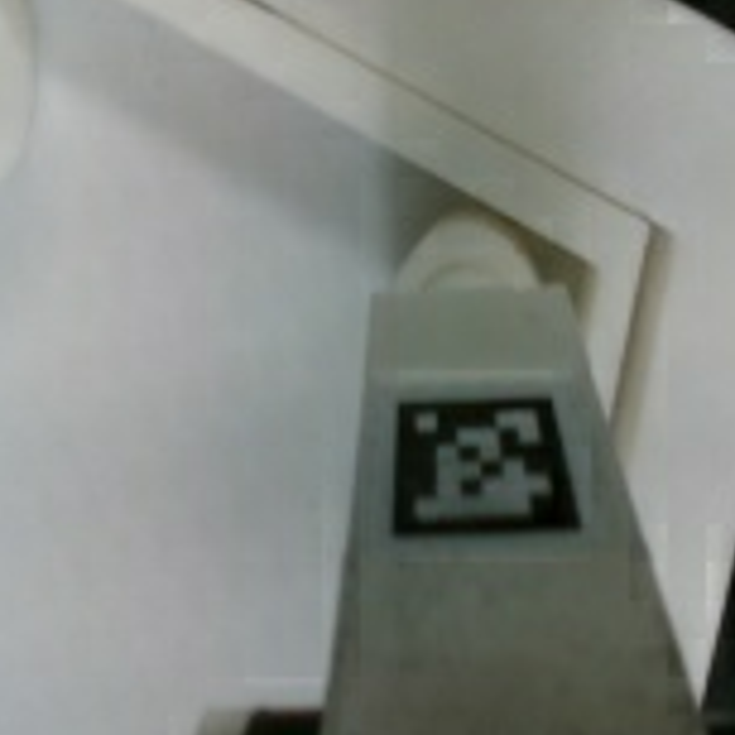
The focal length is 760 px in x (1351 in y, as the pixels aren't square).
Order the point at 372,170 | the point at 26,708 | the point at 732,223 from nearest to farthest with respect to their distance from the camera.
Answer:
the point at 732,223 < the point at 372,170 < the point at 26,708

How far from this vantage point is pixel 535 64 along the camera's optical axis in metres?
0.127

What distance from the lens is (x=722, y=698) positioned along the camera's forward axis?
0.158 metres

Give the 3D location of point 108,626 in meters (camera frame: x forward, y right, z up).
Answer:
(0.182, -0.059, -0.034)

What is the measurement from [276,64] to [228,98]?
32 millimetres

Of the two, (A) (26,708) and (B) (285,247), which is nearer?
(B) (285,247)

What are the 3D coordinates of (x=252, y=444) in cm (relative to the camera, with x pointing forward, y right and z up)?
(17.1, -2.5, -1.0)

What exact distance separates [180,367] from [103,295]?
0.74 inches

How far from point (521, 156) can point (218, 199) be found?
0.227ft

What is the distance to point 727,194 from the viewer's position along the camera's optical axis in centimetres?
12.4

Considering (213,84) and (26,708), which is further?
(26,708)

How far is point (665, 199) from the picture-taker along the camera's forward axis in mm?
126

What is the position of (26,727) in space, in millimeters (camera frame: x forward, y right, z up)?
(189, -80, -48)

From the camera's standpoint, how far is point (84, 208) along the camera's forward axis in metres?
0.172

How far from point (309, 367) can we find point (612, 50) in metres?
0.075

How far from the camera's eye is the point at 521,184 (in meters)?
0.130

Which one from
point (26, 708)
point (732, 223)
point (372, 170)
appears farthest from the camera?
point (26, 708)

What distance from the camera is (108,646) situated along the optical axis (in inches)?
7.19

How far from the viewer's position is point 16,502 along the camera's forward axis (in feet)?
0.600

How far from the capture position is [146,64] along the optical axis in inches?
6.56

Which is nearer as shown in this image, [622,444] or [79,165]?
[622,444]

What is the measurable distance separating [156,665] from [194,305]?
49mm

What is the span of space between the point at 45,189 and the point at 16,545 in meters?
0.047
